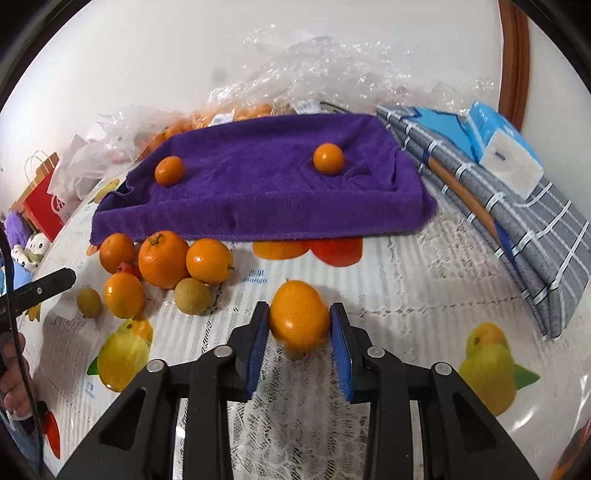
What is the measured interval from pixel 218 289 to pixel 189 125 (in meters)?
0.414

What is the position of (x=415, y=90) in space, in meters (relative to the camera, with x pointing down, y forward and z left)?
(-0.306, 0.312, -0.220)

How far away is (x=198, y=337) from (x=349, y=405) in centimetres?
9.9

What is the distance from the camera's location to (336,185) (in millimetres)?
203

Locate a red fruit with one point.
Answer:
(127,268)

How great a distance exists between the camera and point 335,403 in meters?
0.097

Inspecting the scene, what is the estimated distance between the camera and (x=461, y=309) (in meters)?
0.120

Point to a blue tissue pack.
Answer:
[499, 148]

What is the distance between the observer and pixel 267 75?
0.346 m

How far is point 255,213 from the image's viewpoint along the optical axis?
0.159 meters

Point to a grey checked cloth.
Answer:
(517, 207)

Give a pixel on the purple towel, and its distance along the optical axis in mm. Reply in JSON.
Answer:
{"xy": [265, 185], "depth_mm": 219}

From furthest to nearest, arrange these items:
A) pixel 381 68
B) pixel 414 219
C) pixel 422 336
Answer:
pixel 381 68
pixel 414 219
pixel 422 336

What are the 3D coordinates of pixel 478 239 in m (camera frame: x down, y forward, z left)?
(-0.010, 0.155, -0.157)

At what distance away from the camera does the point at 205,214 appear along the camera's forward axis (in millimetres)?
163

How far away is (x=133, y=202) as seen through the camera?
0.224 m

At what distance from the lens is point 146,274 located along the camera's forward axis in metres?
0.135

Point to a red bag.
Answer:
(44,199)

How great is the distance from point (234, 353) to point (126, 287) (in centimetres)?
11.1

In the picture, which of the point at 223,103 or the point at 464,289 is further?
the point at 223,103

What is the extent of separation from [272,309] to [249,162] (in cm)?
20.8

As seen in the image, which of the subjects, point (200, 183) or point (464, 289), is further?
point (200, 183)
